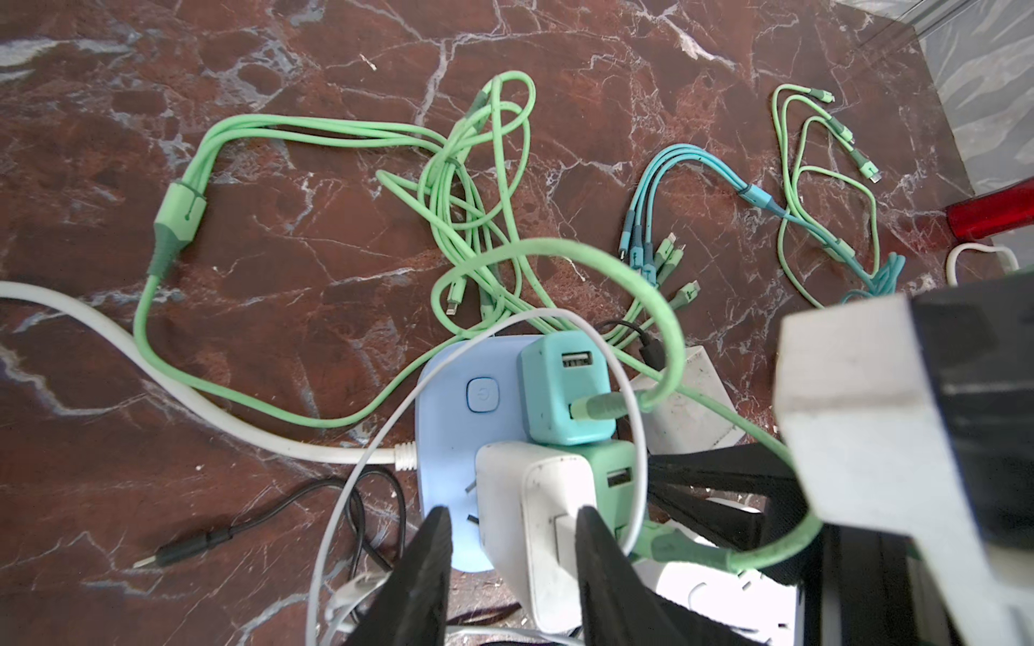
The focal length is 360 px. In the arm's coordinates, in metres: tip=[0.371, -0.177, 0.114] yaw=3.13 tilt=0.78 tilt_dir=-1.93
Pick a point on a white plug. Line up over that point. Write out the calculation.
White plug: pixel (536, 485)
Spot straight below the gripper: (461, 489)
Error right in the picture ≈ 0.014 m
Error up in the picture ≈ 0.007 m
Picture right, in the arm's axes = (cos(yaw), sin(yaw)) = (cos(3.13), sin(3.13)) = (-1.000, 0.012)
Picture up, in the arm's axes = (-sin(yaw), cos(yaw)) = (-0.012, -1.000)
Move = error right * picture right + error up * picture up = 0.014 * (-1.000, 0.012) + 0.007 * (-0.012, -1.000) = (-0.014, -0.007) m
Goal = tip + move = (0.371, -0.177) + (-0.014, -0.007) = (0.357, -0.184) m
Length of the move = sqrt((-0.014)^2 + (-0.007)^2) = 0.016 m
Already lined up (within 0.02 m)? 0.016 < 0.02, so yes
